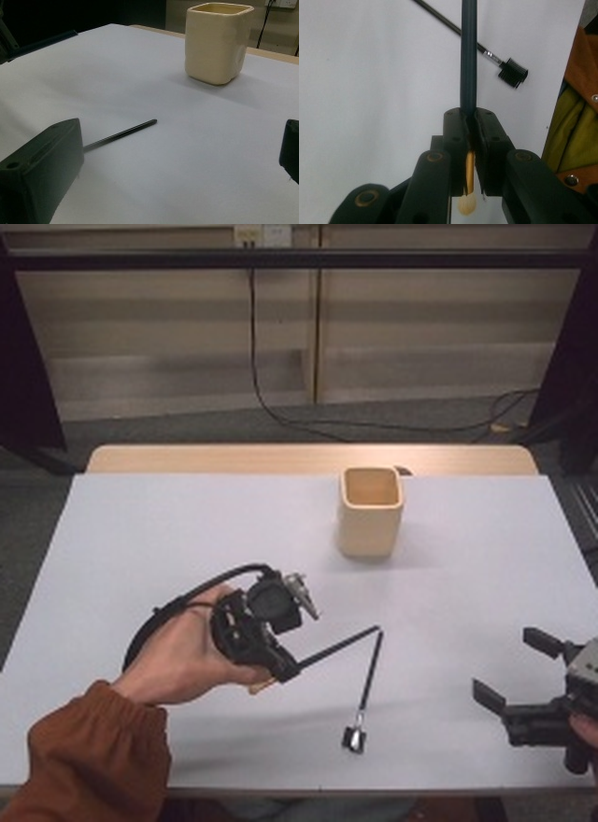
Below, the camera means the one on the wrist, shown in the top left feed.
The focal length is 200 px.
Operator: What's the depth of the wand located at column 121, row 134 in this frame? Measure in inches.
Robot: Around 9.8 inches.
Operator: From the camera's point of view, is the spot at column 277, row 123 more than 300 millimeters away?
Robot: no
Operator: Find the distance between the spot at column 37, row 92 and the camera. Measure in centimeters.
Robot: Roughly 34.4 centimeters.
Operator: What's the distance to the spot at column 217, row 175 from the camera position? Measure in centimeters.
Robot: Around 19.2 centimeters.
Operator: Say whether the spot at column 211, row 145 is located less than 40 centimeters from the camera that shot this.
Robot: yes
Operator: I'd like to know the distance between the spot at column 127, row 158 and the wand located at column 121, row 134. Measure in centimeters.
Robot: About 3.8 centimeters, straight-line.
